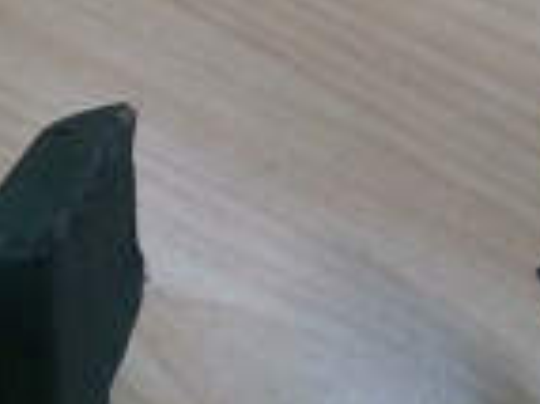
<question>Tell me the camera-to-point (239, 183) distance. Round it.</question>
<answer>About 0.15 m</answer>
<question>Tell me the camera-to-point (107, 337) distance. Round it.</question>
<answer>About 0.08 m</answer>
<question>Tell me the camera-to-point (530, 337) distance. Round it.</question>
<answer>About 0.13 m</answer>
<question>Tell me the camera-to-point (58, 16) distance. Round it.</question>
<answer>About 0.17 m</answer>
